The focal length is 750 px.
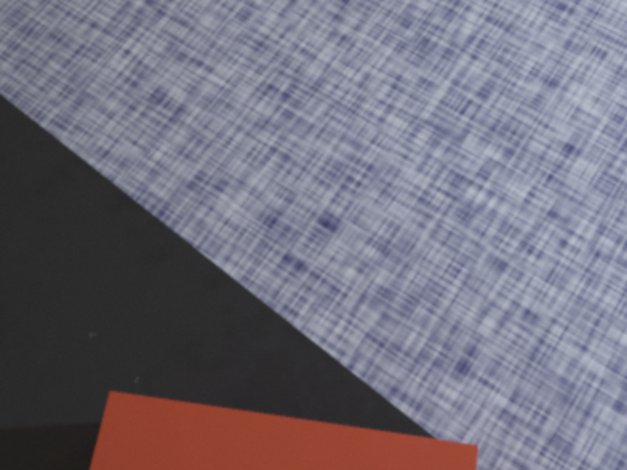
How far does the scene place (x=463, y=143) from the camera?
0.32m

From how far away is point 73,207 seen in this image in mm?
320

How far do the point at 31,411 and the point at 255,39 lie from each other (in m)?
0.19

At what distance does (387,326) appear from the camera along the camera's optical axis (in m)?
0.29

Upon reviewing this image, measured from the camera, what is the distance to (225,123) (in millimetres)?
333

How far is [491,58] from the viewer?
1.103 feet

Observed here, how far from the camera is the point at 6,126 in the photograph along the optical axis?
1.109 feet

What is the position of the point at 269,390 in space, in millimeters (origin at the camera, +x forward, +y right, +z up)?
(283, -17, -59)

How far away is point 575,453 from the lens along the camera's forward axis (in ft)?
0.88

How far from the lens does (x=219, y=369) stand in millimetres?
288

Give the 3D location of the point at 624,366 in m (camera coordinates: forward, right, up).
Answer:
(0.278, 0.119, -0.050)

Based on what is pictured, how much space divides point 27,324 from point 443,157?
183 mm

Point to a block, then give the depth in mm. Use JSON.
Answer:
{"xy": [258, 461], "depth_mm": 221}
